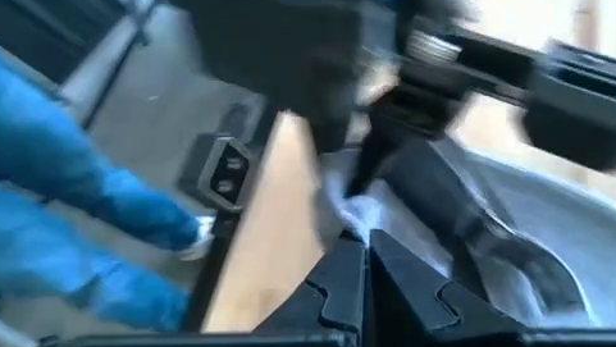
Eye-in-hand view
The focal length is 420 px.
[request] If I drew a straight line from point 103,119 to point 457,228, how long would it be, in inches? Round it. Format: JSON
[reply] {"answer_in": 76}
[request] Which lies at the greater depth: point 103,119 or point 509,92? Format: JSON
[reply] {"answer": "point 103,119"}
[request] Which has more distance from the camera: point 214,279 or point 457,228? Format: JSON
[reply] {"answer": "point 214,279"}
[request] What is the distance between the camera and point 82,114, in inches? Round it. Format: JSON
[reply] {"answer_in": 76}
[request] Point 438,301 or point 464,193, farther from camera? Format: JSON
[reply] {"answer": "point 464,193"}
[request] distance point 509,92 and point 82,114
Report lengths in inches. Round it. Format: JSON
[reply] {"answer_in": 83}
